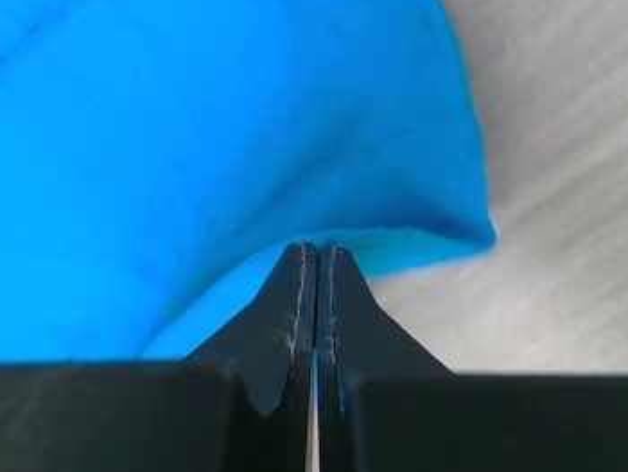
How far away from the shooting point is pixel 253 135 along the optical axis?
0.278 m

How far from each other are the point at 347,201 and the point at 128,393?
236 mm

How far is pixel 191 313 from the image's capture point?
31.0 cm

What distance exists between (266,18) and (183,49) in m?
0.038

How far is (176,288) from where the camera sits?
311mm

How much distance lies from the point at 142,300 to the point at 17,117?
0.100 m

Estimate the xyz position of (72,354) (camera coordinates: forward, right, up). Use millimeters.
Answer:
(342, -115, -56)

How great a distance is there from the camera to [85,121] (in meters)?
0.303

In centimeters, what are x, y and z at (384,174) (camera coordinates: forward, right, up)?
(26.3, 2.7, 2.3)

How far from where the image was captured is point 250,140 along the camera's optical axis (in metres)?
0.279

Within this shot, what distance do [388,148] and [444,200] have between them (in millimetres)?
28

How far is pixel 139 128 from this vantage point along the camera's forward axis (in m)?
0.295

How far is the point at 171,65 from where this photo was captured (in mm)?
281

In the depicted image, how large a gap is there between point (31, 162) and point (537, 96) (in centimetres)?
22.1

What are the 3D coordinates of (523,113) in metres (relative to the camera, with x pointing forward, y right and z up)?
(0.245, 0.074, 0.043)

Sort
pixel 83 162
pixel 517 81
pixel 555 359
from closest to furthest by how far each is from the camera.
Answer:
pixel 517 81, pixel 555 359, pixel 83 162

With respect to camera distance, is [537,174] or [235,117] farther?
[235,117]

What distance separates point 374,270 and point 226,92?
0.091 metres

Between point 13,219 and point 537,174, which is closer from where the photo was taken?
point 537,174

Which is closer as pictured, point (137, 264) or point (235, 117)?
point (235, 117)

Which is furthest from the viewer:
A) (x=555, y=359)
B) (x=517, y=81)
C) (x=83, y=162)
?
(x=83, y=162)

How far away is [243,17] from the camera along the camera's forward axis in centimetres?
26.5

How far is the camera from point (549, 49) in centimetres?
23.6
